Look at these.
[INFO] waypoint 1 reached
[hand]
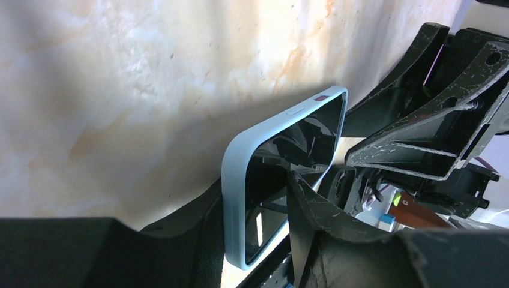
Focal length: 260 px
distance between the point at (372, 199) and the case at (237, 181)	485 millimetres.
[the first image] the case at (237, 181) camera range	111 millimetres.
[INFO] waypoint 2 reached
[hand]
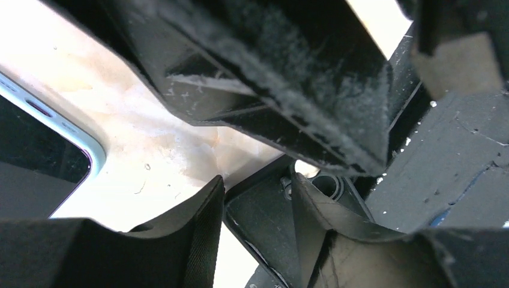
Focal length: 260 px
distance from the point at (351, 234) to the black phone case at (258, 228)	103 millimetres.
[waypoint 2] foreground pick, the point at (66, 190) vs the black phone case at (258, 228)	The point at (66, 190).
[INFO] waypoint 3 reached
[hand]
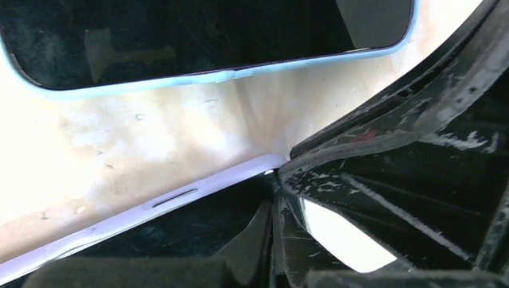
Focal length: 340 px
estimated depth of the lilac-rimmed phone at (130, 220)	137 millimetres.
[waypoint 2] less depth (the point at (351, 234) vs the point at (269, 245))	The point at (351, 234).
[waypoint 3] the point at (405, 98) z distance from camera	92 millimetres.
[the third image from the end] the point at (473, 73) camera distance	168 millimetres.
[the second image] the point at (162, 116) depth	134 millimetres.
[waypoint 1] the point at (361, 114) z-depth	234 millimetres.
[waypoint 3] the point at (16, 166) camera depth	124 millimetres.
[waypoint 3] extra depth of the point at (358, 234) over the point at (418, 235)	86 millimetres.
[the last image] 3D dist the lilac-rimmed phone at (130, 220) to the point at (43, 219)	31 millimetres.
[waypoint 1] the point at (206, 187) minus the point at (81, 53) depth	66 millimetres.
